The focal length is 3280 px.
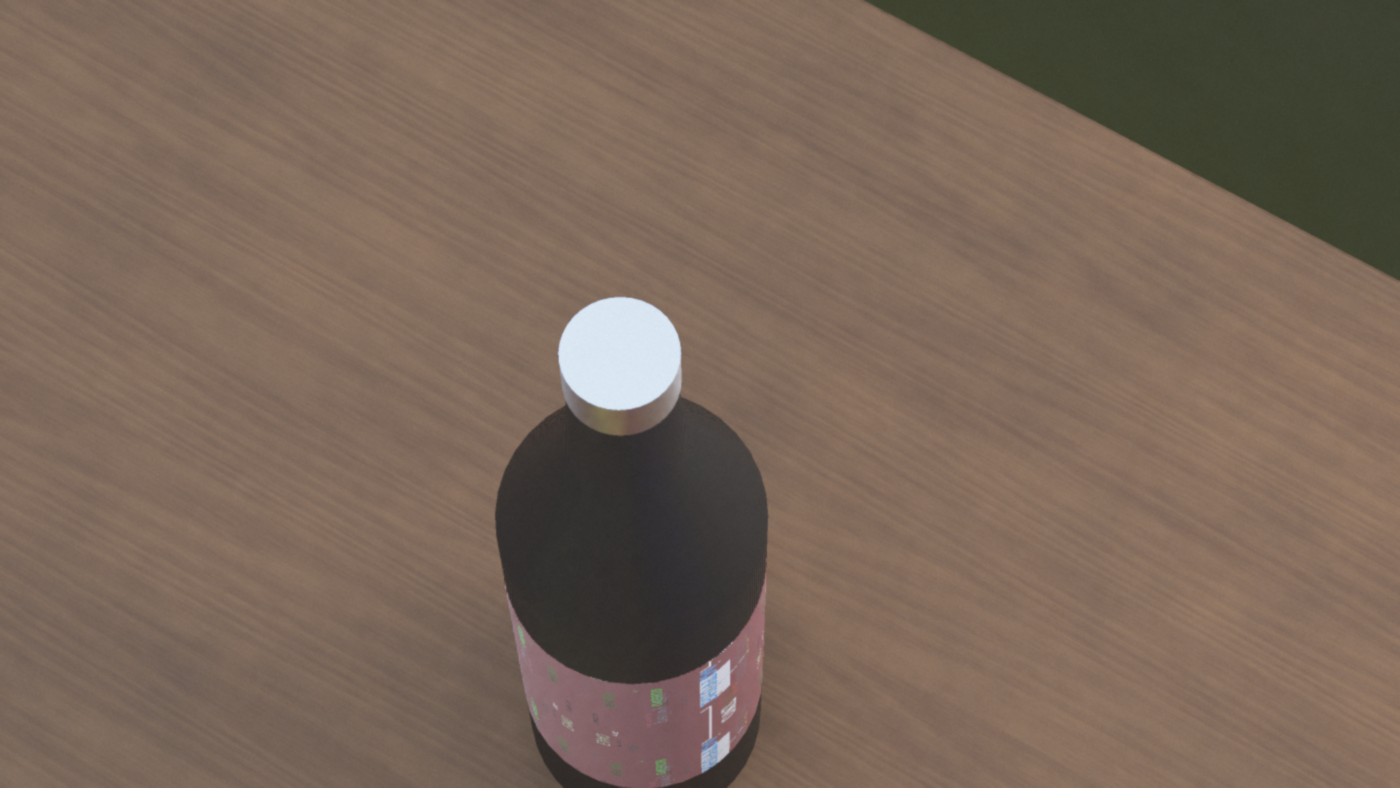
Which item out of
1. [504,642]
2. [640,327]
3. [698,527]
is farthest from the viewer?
[504,642]

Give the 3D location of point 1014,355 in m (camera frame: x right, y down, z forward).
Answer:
(0.108, -0.013, 1.132)

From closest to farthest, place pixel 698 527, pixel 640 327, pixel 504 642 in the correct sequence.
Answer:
pixel 640 327 < pixel 698 527 < pixel 504 642

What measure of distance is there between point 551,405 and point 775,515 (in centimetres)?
8.6

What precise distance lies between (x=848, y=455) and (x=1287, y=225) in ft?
0.582

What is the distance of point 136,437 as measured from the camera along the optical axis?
1122 mm

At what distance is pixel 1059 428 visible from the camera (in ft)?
3.678

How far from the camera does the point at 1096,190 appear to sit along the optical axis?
1.155 m

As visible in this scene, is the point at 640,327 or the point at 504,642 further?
the point at 504,642

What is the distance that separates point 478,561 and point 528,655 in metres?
0.146

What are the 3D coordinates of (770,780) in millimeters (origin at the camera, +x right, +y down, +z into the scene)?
(23, 127, 1075)

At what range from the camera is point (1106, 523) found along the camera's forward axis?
43.62 inches

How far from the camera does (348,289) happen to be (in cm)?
114.2

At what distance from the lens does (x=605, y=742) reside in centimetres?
99.0

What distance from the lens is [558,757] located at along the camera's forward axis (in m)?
1.041

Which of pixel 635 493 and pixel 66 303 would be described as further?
pixel 66 303

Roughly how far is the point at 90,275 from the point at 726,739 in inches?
11.57

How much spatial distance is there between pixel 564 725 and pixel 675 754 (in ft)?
0.118

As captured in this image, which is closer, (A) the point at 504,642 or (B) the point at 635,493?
(B) the point at 635,493

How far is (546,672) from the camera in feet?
3.133

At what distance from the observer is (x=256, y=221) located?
1153 millimetres

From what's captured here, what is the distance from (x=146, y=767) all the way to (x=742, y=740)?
0.198 metres

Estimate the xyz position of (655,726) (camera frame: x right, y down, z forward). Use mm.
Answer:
(-13, 98, 971)
